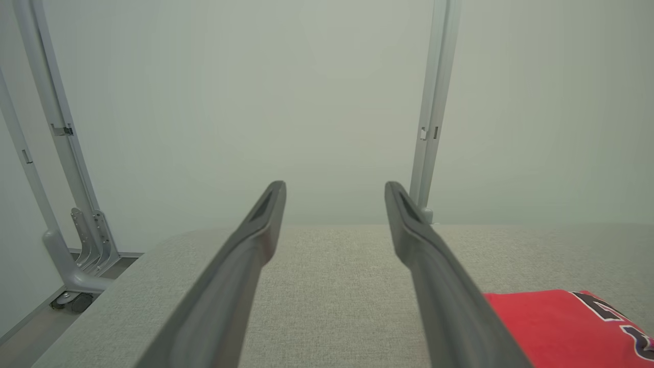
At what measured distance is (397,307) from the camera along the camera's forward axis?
28.6 cm

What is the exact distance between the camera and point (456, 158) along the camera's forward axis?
0.730 m

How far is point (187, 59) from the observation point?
620 millimetres

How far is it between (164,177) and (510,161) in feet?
3.378

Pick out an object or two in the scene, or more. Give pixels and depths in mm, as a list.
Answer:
- garment [552,327]: 217 mm

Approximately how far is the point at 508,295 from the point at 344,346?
7.37 inches

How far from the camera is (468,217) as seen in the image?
0.797 metres

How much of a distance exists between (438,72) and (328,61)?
0.287 m

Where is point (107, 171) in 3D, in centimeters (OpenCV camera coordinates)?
(-66.1, -0.8, 72.0)

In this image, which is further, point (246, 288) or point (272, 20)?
point (272, 20)

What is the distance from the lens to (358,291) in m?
0.311

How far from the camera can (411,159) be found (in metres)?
0.718

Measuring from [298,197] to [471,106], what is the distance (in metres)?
0.551

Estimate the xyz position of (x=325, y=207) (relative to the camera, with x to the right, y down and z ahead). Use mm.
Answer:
(-8, 102, 769)

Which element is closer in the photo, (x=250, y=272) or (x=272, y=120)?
(x=250, y=272)

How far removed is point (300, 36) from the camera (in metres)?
0.607

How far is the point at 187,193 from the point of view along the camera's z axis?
74.8cm

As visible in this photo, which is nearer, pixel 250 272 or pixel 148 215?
pixel 250 272
